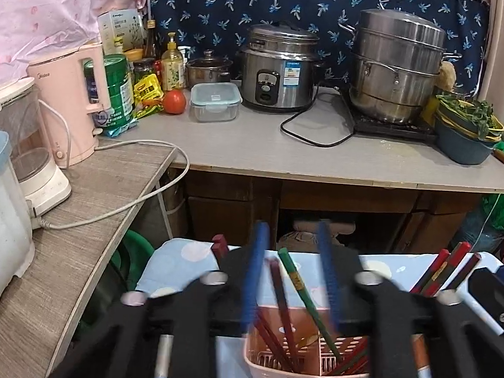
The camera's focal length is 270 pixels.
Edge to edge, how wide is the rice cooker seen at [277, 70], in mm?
I'd estimate 239 mm.

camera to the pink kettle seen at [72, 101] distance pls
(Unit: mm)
I'd estimate 413 mm.

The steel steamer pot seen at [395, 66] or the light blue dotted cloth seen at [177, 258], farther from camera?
My answer is the steel steamer pot.

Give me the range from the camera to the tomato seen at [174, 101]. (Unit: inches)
It's 29.4 in away.

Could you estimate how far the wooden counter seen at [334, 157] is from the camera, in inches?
The depth is 25.5 in.

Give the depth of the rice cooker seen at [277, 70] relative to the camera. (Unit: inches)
Maybe 29.7 in.

